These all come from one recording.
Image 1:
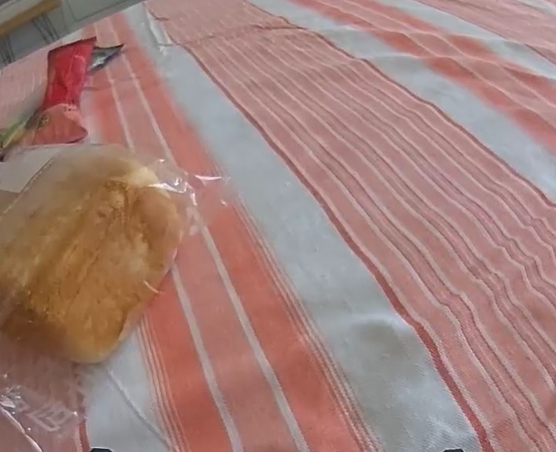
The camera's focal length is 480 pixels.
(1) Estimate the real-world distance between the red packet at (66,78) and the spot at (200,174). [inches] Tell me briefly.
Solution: About 6.2 inches apart.
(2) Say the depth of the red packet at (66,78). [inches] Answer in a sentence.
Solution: It's 12.0 inches away.
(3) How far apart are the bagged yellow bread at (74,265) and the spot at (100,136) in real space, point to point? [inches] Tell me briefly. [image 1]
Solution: Approximately 6.5 inches.
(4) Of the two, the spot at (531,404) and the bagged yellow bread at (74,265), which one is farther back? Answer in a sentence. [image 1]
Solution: It's the bagged yellow bread at (74,265).
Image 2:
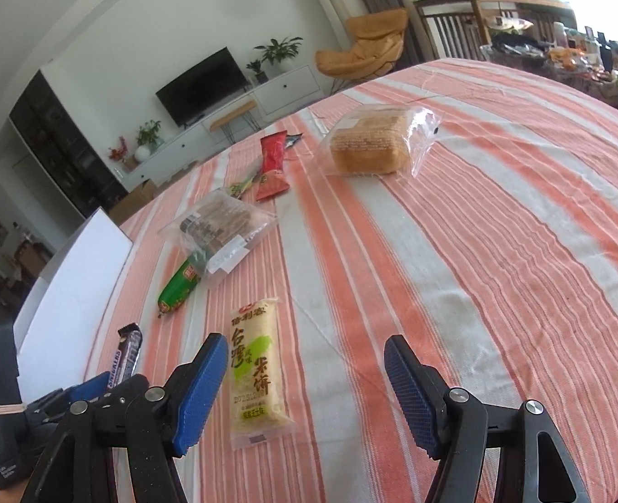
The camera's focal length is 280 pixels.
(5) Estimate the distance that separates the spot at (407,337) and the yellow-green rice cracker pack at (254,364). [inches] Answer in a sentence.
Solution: I'd say 3.6 inches.
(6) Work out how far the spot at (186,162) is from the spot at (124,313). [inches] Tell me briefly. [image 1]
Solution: Just about 3.9 inches.
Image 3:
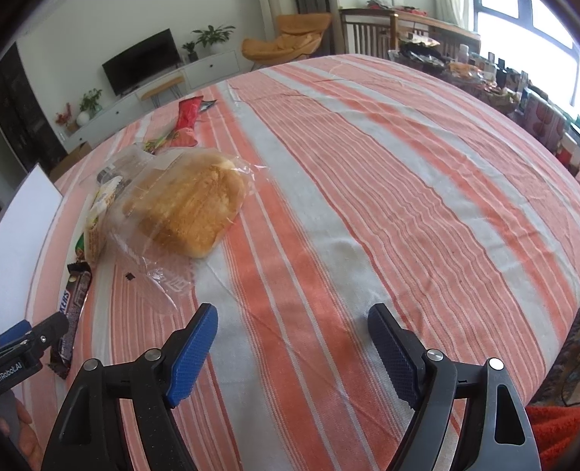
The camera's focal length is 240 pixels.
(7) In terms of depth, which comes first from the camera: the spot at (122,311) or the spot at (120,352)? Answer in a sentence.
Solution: The spot at (120,352) is in front.
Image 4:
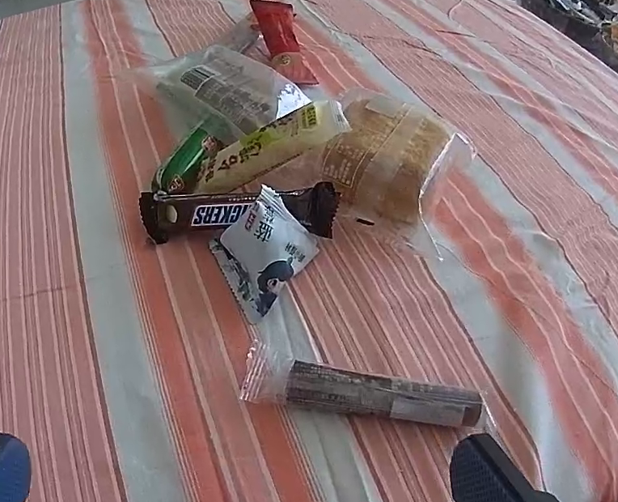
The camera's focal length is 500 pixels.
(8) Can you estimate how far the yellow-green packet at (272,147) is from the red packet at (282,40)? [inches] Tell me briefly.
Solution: Around 7.9 inches, point to point.
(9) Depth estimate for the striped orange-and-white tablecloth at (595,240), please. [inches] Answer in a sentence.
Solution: It's 13.1 inches away.
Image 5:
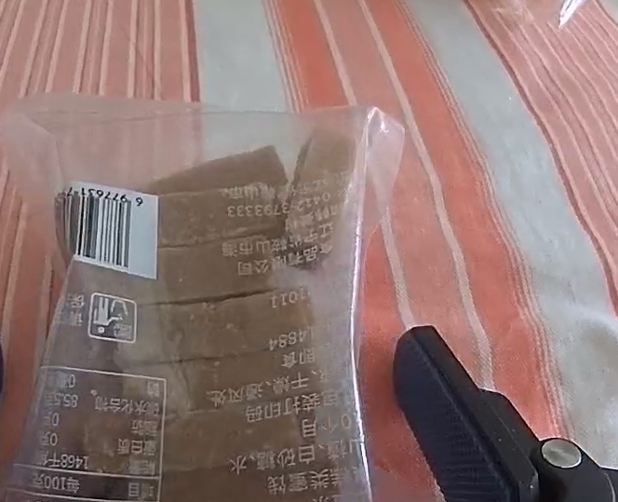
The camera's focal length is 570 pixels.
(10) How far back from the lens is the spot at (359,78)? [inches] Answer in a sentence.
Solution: That's 6.9 inches.
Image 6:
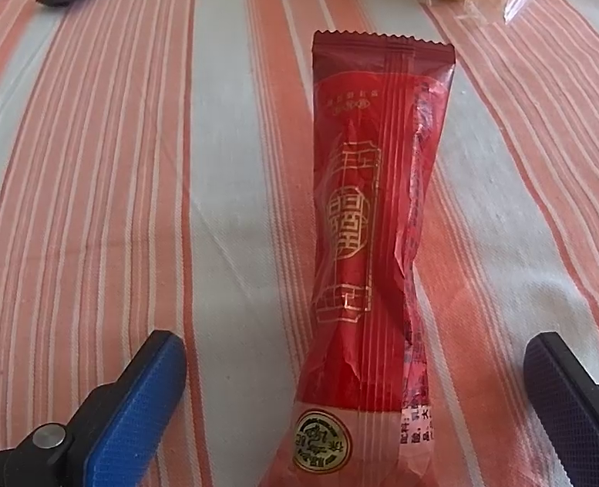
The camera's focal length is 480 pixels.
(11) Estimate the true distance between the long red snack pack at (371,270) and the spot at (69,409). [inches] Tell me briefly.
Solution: About 3.6 inches.
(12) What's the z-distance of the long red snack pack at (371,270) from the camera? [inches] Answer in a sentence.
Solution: The camera is 3.8 inches from the long red snack pack at (371,270).
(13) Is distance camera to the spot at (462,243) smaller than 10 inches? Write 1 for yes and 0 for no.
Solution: 1
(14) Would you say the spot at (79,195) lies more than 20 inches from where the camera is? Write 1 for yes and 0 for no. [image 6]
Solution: 0
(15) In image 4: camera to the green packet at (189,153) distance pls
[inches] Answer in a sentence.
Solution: It's roughly 12.0 inches from the lens.
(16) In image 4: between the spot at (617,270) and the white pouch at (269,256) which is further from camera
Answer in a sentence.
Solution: The spot at (617,270) is the more distant one.
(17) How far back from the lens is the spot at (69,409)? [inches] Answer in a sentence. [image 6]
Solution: That's 4.6 inches.
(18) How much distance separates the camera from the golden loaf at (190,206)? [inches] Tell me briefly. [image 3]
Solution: Around 5.2 inches.
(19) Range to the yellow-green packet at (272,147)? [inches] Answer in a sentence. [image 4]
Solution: I'd say 10.7 inches.
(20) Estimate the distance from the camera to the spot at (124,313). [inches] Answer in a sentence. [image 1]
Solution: It's roughly 6.2 inches from the lens.
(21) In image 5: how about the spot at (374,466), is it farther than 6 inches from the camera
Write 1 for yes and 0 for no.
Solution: 0
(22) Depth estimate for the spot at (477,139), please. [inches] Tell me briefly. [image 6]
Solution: Roughly 5.9 inches from the viewpoint.
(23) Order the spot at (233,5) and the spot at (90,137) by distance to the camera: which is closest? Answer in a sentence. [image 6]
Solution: I'd say the spot at (90,137).
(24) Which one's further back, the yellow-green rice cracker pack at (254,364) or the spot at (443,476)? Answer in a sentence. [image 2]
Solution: The yellow-green rice cracker pack at (254,364), it's more distant.
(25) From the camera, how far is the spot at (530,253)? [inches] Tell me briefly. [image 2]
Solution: 5.5 inches from the camera.
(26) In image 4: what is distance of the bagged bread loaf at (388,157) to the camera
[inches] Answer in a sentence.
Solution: The camera is 10.9 inches from the bagged bread loaf at (388,157).
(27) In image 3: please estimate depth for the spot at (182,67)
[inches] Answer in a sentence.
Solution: It's 73.7 inches away.
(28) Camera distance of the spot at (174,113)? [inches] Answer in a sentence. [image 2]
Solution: Its depth is about 96.5 inches.
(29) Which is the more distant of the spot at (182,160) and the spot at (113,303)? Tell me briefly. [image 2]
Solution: the spot at (182,160)
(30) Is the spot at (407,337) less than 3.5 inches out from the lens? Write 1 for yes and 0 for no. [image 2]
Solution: 0
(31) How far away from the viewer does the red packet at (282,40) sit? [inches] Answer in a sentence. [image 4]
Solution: The depth is 16.6 inches.
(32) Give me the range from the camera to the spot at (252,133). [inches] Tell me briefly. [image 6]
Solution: 6.4 inches from the camera.
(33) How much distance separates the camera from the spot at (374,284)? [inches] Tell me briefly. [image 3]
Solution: Depth: 5.0 inches.
